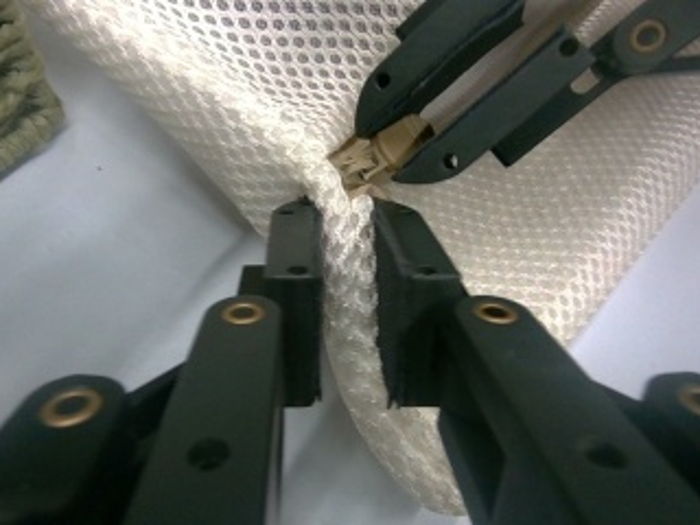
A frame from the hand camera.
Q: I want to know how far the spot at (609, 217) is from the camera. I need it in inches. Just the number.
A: 5.3
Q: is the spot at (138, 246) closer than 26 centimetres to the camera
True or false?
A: true
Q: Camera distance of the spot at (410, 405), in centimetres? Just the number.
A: 6.9
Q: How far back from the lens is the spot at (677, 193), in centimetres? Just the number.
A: 14.5
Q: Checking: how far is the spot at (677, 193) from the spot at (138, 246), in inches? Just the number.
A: 5.9
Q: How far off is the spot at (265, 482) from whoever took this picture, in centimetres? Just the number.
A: 3.7
